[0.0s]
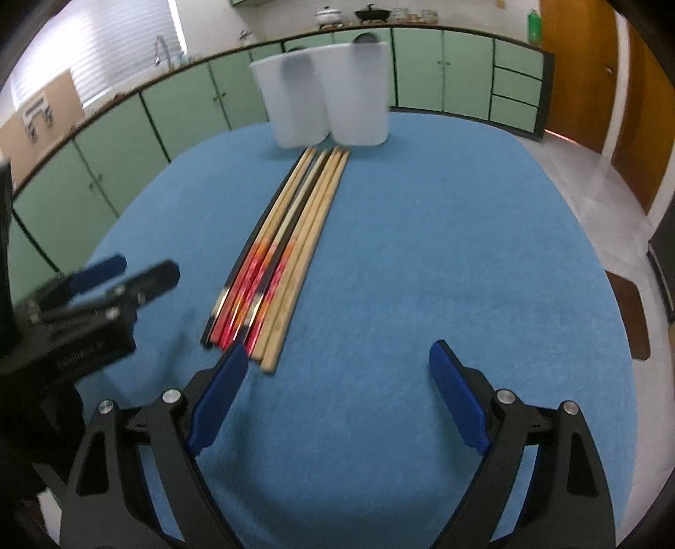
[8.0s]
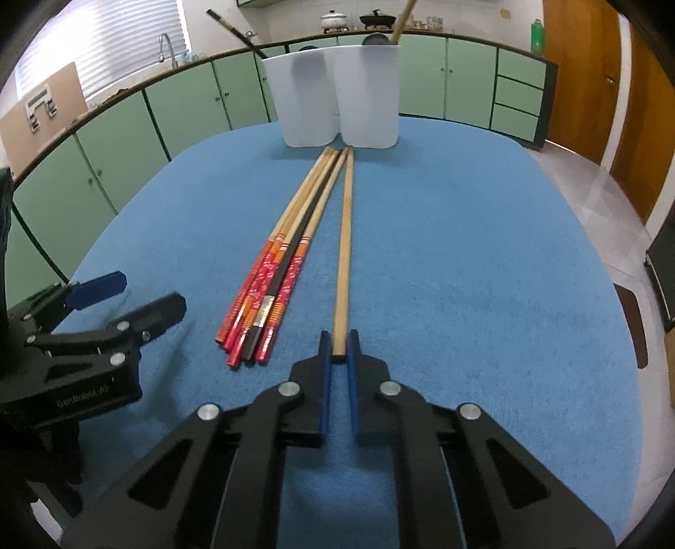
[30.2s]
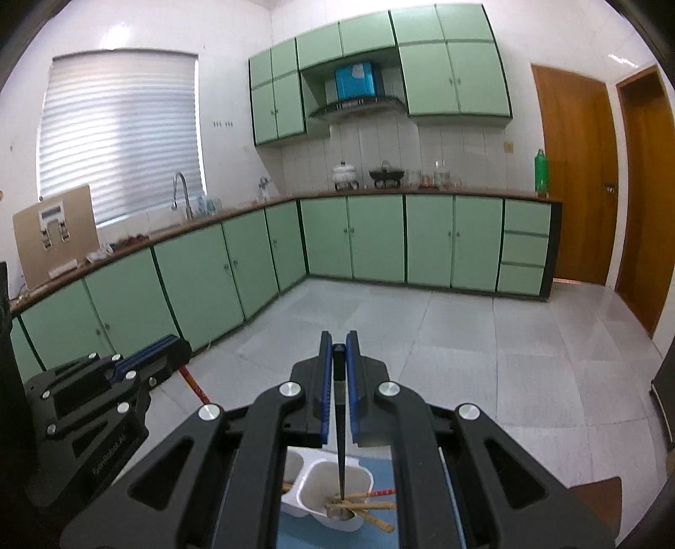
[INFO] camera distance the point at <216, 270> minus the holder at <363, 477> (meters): 1.26
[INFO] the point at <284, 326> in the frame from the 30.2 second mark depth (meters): 1.70
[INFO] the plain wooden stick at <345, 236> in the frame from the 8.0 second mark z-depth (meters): 0.17
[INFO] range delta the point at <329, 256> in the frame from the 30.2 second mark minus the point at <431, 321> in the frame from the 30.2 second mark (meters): 0.70
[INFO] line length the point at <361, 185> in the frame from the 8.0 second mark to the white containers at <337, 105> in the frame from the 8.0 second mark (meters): 0.12
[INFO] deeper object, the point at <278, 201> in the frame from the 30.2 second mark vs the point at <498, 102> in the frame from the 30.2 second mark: point at <278, 201> in the frame from the 30.2 second mark
